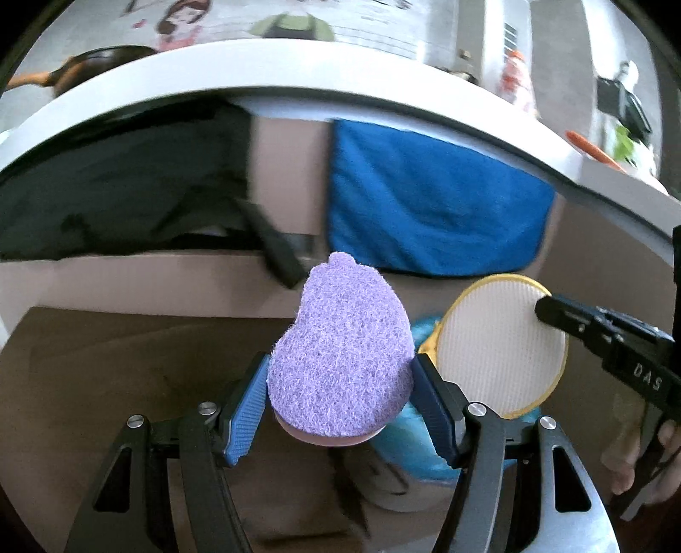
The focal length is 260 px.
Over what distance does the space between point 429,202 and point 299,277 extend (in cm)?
16.9

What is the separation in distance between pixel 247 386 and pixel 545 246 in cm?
48.9

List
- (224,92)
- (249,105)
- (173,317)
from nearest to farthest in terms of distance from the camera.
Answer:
1. (224,92)
2. (249,105)
3. (173,317)

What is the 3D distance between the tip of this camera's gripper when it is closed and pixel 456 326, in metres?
0.094

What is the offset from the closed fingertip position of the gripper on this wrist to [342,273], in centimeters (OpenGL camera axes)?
(0.1, 4.2, -1.5)

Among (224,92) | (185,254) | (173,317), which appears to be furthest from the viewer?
(173,317)

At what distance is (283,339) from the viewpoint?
115 millimetres

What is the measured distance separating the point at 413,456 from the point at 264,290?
25.8 cm

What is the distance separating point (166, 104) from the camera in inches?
6.88

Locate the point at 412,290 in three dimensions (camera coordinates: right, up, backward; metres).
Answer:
(0.098, -0.005, -0.354)

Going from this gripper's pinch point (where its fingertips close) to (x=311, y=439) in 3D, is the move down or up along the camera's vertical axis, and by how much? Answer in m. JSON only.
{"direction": "down", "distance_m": 0.026}

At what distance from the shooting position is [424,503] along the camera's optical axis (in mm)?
193

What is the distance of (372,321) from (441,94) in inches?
9.40

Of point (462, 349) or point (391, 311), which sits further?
point (462, 349)

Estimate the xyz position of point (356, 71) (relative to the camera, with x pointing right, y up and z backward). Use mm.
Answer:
(13, 196, -179)

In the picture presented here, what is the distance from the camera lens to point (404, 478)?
0.708 feet

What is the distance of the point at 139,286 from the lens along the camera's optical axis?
28.3cm

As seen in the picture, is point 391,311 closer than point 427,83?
Yes

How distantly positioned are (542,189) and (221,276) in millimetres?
469

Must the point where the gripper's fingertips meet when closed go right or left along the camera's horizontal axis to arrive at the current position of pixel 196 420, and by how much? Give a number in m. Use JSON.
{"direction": "left", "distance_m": 0.044}

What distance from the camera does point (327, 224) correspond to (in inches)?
10.95

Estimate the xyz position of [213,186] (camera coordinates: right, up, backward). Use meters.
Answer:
(-0.131, 0.102, -0.230)

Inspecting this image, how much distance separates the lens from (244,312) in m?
0.333

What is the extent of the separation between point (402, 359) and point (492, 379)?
0.088 m

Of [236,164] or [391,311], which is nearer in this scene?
[391,311]

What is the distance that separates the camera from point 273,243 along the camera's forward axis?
0.836 feet

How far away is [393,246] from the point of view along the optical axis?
0.966 feet
